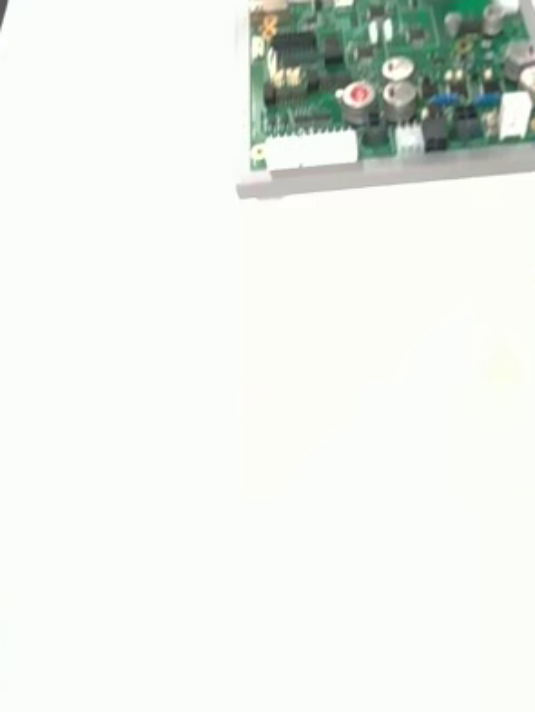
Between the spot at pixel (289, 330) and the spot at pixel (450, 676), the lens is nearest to the spot at pixel (450, 676).
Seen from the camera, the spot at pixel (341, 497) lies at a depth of 451 mm.
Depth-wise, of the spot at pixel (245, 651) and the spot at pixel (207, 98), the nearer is the spot at pixel (245, 651).
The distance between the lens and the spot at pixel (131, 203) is 572 mm.
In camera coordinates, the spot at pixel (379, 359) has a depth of 484 mm.
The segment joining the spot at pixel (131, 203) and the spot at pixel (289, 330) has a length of 177 mm.
